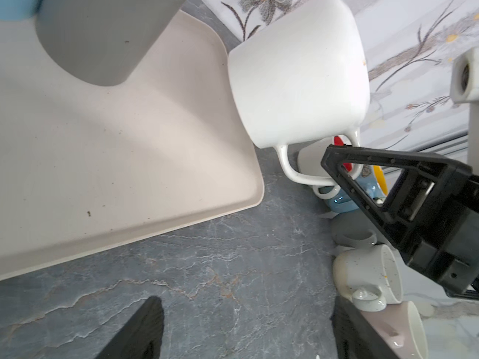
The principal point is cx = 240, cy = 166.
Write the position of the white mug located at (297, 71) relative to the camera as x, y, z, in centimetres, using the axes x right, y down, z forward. (3.3, -6.2, 17.3)
